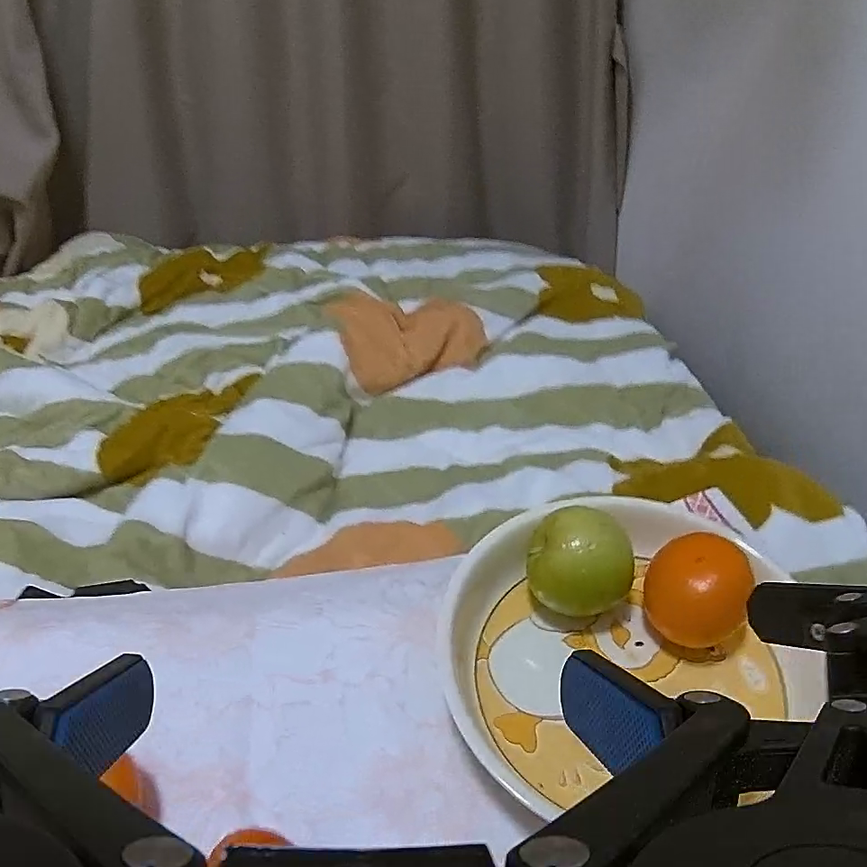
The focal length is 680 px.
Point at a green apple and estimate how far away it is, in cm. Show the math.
Position in the image: (579, 553)
Edges: (580, 506), (580, 616)
Apparent size = 616 − 506 = 110 px
Physical size ≈ 5.3 cm
Distance = focal length × physical size / apparent size = 680 × 5.3 / 110 = 32.8 cm
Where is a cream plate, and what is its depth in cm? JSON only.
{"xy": [504, 654], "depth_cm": 31.2}
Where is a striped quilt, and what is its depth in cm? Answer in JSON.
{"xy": [119, 411], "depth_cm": 77.8}
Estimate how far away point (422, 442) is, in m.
0.766
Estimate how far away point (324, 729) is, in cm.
29.1
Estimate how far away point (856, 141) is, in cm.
56.4
